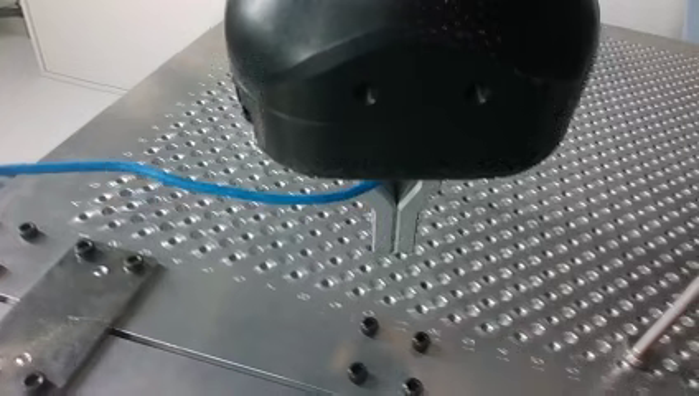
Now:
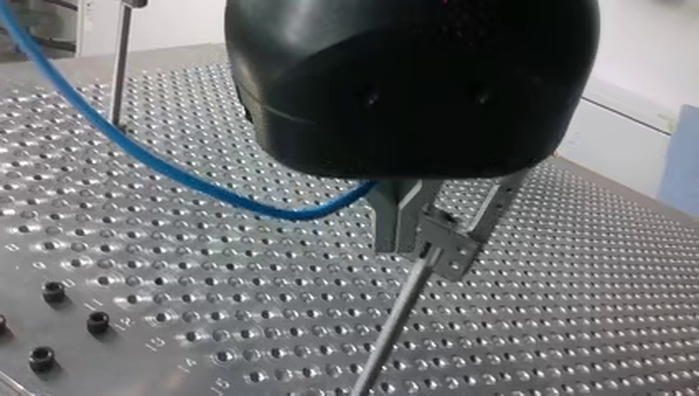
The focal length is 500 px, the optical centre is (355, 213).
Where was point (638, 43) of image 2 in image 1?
out of view
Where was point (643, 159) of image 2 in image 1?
out of view
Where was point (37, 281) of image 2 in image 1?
[346, 319]
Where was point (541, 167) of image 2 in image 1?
[606, 43]
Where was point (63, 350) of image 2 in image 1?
[416, 375]
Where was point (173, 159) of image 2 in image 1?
hidden
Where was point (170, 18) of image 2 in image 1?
out of view
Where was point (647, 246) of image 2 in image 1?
out of view
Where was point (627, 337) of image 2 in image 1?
out of view
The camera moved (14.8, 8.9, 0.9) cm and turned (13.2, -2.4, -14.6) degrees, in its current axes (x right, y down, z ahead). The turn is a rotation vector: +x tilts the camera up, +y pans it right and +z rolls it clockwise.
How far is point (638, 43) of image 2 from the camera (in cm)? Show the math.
Match in image 1: out of view, so can't triangulate
Depth ≈ 123.5 cm
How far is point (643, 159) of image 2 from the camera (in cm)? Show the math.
Match in image 1: out of view, so can't triangulate
Depth ≈ 112.0 cm
